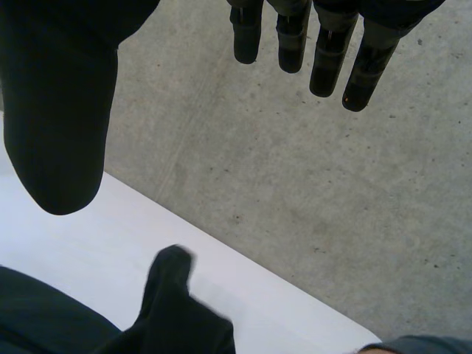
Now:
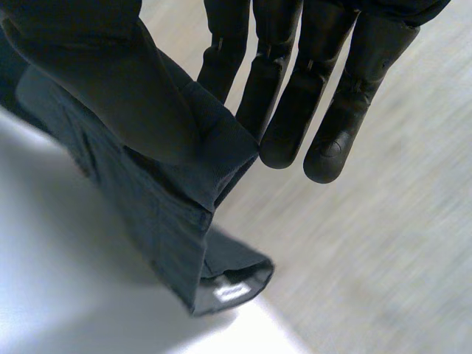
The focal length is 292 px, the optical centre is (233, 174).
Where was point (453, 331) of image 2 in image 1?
[363, 225]
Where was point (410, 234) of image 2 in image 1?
[321, 167]
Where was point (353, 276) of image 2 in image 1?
[289, 210]
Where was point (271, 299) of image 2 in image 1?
[236, 244]
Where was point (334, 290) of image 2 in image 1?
[278, 223]
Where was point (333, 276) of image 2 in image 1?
[275, 213]
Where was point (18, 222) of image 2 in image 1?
[21, 260]
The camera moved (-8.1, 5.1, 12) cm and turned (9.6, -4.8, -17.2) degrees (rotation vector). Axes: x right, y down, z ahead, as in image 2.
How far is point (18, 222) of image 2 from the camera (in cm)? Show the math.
In image 1: (21, 260)
Lens distortion: small
With the camera's turn undone = (21, 260) rotated by (-9.6, 4.8, 17.2) degrees = (25, 245)
Shift in y = 245 - 222 = 23 px
Pixels from centre = 245 - 174 = 71 px
Depth = (focal length * move down - pixels from centre * move ahead) / shift = (292 * 5.1 - 71 * 12) / 23 = (1489.2 - 852) / 23 = 637.2 / 23 = 27.7 cm
